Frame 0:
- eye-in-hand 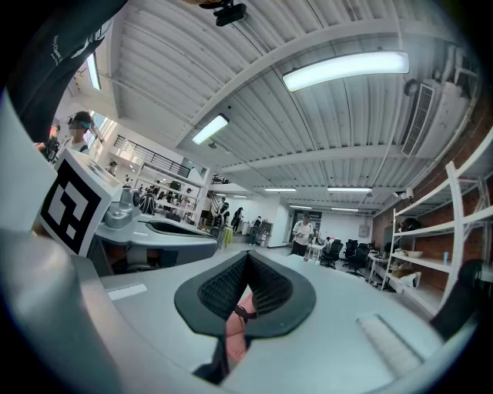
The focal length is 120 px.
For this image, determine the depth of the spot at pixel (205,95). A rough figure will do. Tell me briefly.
Roughly 1.5m from the viewpoint.
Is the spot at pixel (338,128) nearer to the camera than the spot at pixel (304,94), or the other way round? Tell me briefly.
The spot at pixel (304,94).
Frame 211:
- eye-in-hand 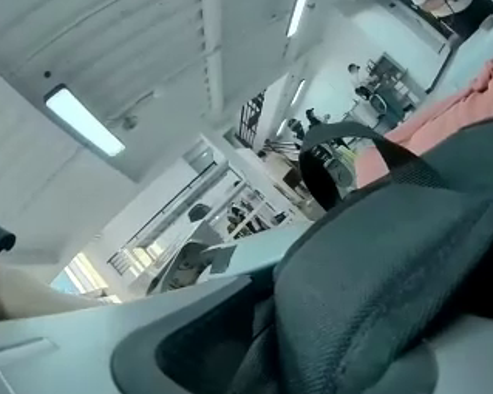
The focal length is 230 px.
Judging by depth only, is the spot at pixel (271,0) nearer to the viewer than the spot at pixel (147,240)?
Yes.
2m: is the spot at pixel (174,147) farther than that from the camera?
Yes.
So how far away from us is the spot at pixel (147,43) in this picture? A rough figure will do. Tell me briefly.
About 2.1m from the camera.
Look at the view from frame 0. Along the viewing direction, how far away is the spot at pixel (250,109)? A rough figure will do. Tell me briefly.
I'd say 1.7m.
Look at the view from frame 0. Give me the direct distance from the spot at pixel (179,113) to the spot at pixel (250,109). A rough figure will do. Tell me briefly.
1.6m or so.
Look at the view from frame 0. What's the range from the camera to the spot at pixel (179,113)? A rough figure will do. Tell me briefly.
Depth: 2.0m.
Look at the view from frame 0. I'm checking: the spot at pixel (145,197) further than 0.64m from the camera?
Yes.
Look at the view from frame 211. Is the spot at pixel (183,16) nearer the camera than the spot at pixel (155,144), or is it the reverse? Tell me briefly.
I'd say the spot at pixel (183,16).
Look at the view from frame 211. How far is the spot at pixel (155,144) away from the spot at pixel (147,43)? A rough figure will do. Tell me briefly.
They're about 1.9m apart.
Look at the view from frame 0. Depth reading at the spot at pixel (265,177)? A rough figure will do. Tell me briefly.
Somewhere near 4.5m.
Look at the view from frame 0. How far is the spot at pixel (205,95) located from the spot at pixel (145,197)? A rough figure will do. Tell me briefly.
Roughly 1.9m.
